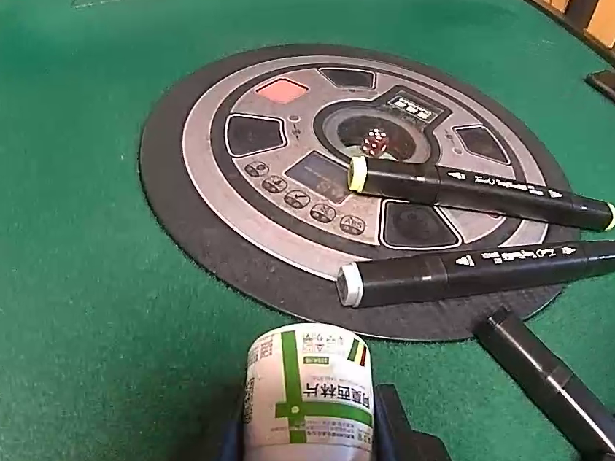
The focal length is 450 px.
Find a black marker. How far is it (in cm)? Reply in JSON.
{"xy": [428, 182], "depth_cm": 17.7}
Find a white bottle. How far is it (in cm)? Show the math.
Location: (311, 383)
Edge pixels: (244, 442), (372, 442)
Size in the image = 372 - 244 = 128 px
Real size ~ 2.9 cm
Distance from the camera = focal length * real size / size in the image = 450 * 2.9 / 128 = 10.2 cm
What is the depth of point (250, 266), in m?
0.16
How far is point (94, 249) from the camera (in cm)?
15.3
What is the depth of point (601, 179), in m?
0.23
